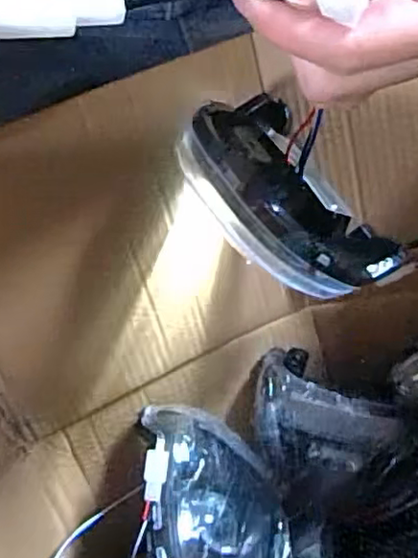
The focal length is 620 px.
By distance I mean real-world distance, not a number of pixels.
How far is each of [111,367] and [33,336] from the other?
6.6 centimetres

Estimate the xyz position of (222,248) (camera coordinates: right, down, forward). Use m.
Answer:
(0.010, -0.022, 0.440)

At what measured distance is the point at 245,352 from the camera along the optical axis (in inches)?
19.26

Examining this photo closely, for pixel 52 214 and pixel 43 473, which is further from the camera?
pixel 43 473

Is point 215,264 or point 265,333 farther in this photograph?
point 265,333

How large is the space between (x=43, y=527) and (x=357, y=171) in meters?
0.328

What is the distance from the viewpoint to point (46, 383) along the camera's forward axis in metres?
0.418

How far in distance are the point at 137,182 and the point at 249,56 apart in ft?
0.353

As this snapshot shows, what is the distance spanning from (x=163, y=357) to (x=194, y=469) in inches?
3.30

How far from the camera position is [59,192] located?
37.5cm

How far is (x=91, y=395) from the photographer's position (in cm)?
44.4

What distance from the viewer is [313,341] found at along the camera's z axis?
49.8 centimetres

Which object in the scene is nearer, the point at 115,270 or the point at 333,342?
the point at 115,270

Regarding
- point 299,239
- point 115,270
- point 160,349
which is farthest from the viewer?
point 160,349

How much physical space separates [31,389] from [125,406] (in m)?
0.078

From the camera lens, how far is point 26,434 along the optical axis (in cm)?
42.9

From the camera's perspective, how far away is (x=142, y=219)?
40.3 centimetres

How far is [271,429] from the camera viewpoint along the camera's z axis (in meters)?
0.481

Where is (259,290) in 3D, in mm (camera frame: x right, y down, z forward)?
(38, 9, 469)

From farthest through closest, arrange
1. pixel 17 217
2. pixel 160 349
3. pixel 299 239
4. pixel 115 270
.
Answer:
pixel 160 349 → pixel 115 270 → pixel 17 217 → pixel 299 239

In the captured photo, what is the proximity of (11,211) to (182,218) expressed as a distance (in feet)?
0.366

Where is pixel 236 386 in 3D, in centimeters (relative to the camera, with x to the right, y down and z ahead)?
(2.1, 8.4, 49.8)

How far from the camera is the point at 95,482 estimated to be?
47.5 cm
